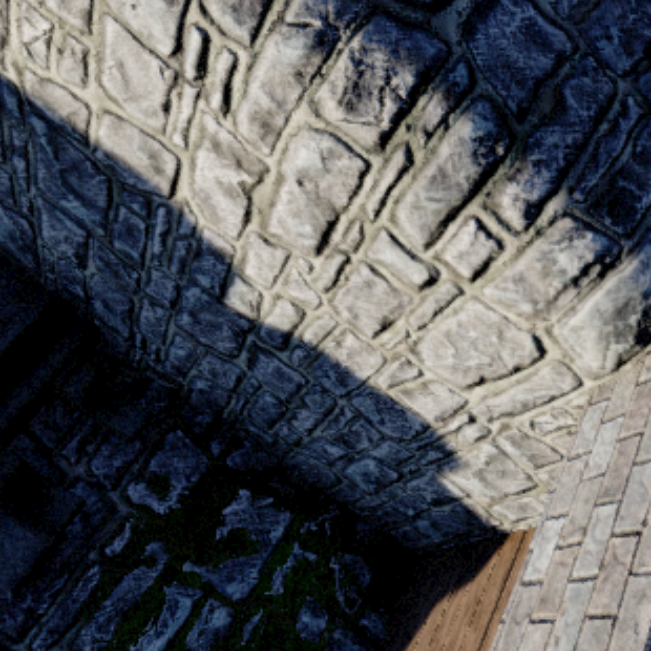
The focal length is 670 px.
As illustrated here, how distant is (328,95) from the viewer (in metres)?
3.29

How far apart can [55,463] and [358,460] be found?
2.78 m

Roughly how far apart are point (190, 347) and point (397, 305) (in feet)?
8.41

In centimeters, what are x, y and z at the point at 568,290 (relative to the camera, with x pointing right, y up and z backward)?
(126, 17, -334)

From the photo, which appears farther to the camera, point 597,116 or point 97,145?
point 97,145

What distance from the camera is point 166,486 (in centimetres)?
671

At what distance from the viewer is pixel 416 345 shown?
427cm

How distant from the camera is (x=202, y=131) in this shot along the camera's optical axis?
3851 millimetres

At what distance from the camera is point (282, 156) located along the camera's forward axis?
3.66 meters

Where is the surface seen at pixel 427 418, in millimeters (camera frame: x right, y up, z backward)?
(777, -708, -4895)

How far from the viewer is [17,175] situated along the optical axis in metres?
5.28

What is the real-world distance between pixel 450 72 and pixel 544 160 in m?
0.59

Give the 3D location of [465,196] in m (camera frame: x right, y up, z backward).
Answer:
(0.70, 0.61, -3.29)

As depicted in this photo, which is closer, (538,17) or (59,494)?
(538,17)

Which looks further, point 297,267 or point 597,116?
point 297,267

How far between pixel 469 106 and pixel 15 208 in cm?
395

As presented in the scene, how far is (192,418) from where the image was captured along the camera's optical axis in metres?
7.06

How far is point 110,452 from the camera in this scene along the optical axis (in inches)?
263

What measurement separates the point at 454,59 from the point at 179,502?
5006 mm

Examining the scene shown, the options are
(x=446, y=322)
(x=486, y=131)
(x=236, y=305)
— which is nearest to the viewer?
(x=486, y=131)

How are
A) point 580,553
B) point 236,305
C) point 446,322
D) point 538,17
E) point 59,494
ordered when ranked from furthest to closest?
point 59,494, point 236,305, point 446,322, point 538,17, point 580,553

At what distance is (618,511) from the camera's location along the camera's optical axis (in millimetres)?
2708

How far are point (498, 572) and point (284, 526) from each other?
2420 mm
